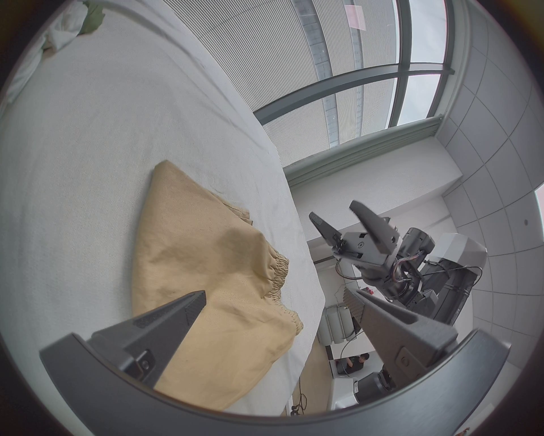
lens-to-spot at pixel [356, 143] distance (metres): 1.44
the spot at pixel [360, 148] observed depth (metres): 1.50
the spot at pixel [331, 165] z distance from camera (metres): 1.72
more remote of the spot at pixel [320, 265] and the spot at pixel [200, 198]: spot at pixel [320, 265]
camera proximity the spot at pixel [221, 319] vs the spot at pixel [220, 180]: spot at pixel [221, 319]
